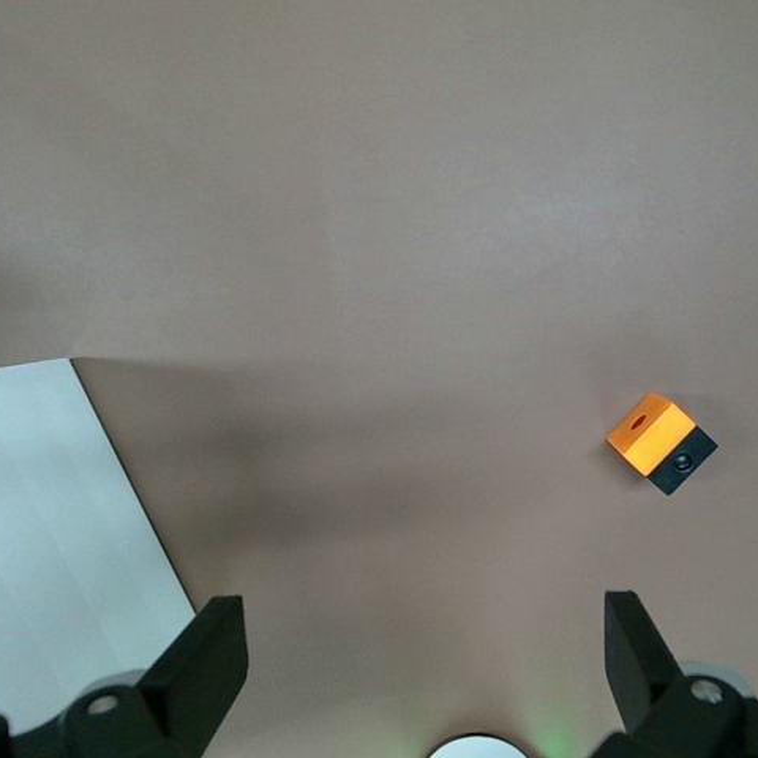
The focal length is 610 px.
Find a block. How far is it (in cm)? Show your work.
Pixel: (662, 442)
Opposite edges: (631, 412), (693, 473)
Size in the image = √((693 - 631)² + (473 - 412)²) = 87 px
Physical size ≈ 8.7 cm
Distance = focal length × physical size / size in the image = 610 × 8.7 / 87 = 61.0 cm
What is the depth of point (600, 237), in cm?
63.6
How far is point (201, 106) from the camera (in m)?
0.623
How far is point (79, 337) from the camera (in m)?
0.659
